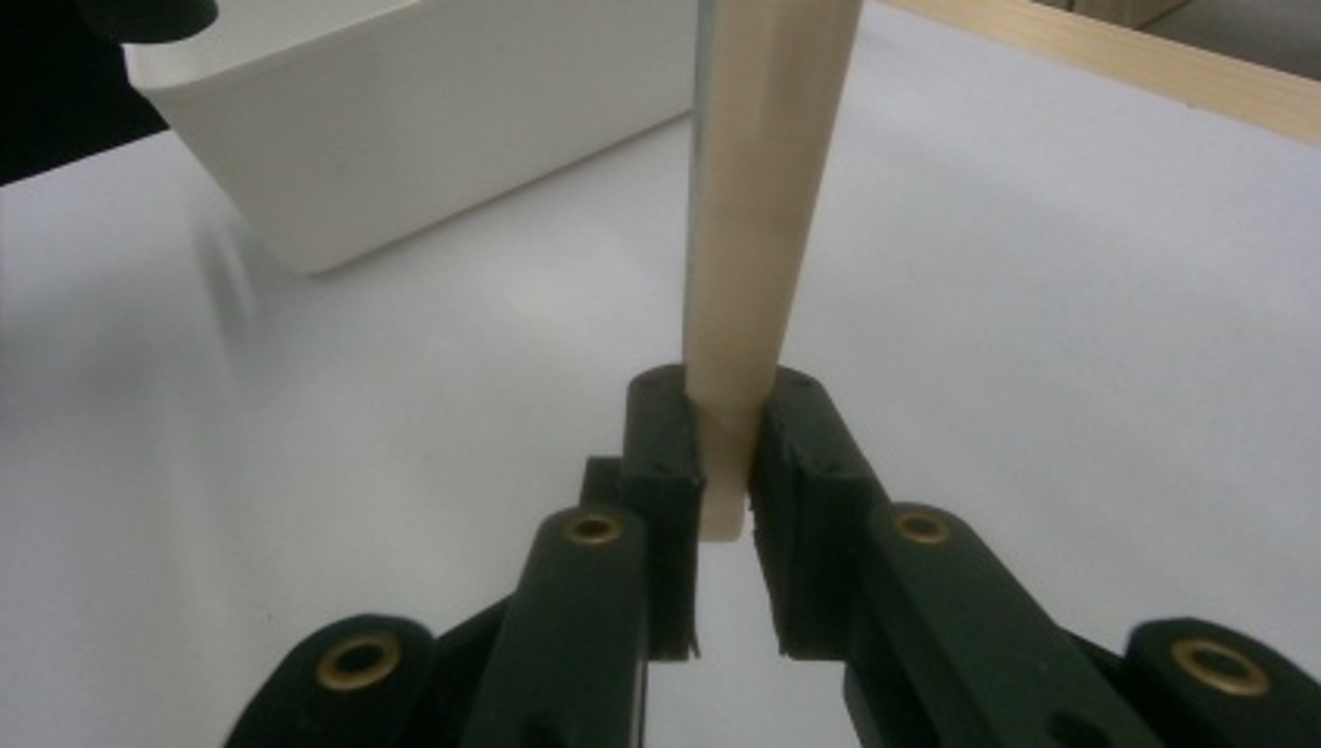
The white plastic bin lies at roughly 262 mm from the camera.
